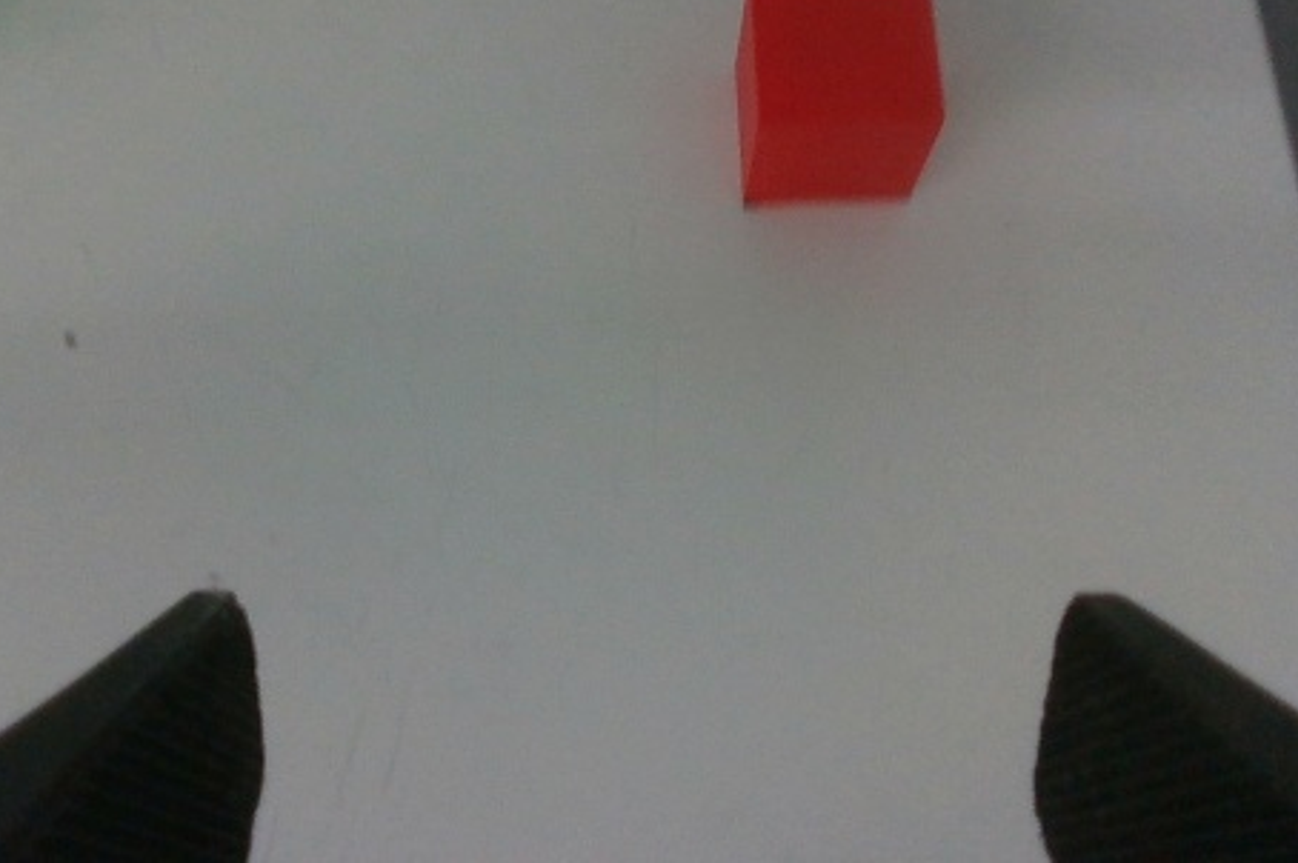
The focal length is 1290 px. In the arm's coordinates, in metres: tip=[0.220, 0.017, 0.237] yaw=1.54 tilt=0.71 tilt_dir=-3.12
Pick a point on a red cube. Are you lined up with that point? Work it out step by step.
Red cube: at (841, 104)
Where the gripper would land, going straight down: (645, 782)
Gap right in the picture ≈ 0.054 m
Gap up in the picture ≈ 0.171 m
Picture right, in the arm's axes = (cos(yaw), sin(yaw)) = (cos(1.54), sin(1.54)) = (0.031, 1.000)
Picture up, in the arm's axes = (-sin(yaw), cos(yaw)) = (-1.000, 0.031)
Move = gap right × picture right + gap up × picture up = 0.054 × (0.031, 1.000) + 0.171 × (-1.000, 0.031) = (-0.169, 0.059) m
New position = tip + move = (0.220, 0.017) + (-0.169, 0.059) = (0.051, 0.076) m
Length of the move = √((-0.169)² + 0.059²) = 0.179 m
Lined up (within 0.02 m)? 0.179 ≥ 0.02, so no
